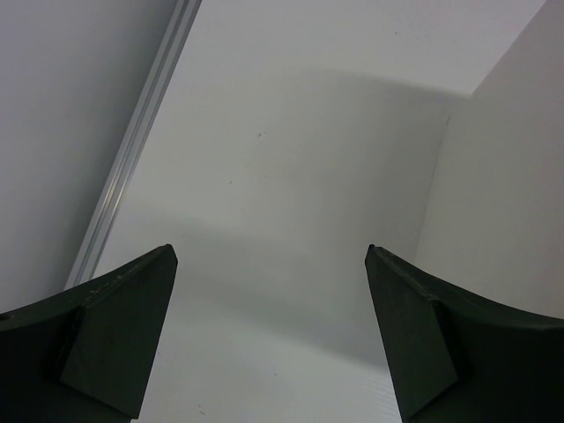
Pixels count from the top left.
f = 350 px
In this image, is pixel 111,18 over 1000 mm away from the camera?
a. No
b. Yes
a

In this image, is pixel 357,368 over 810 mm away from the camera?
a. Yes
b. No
b

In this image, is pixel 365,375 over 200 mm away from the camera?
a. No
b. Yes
b

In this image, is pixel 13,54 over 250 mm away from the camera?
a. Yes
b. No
a

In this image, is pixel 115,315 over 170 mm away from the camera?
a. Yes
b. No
b

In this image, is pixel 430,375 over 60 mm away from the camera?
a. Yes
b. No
a

